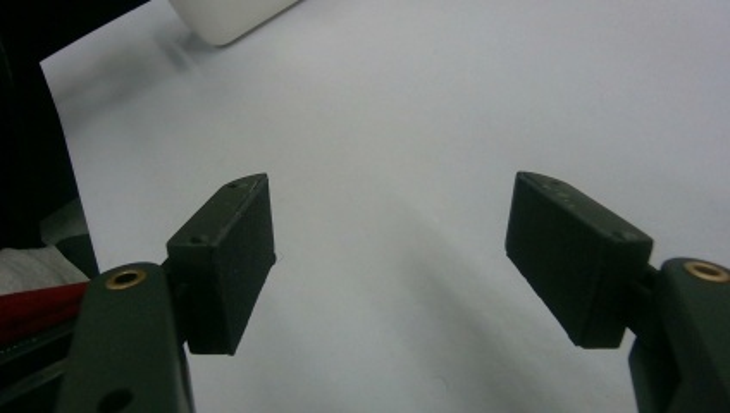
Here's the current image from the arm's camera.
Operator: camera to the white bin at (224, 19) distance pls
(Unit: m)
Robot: 0.320 m
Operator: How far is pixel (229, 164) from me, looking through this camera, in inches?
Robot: 9.4 in
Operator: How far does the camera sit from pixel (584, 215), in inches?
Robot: 3.0 in
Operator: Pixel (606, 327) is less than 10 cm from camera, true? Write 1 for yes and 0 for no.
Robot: 1
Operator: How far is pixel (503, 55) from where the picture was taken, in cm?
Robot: 23.4 cm
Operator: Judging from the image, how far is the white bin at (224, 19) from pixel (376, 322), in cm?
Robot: 29.6 cm
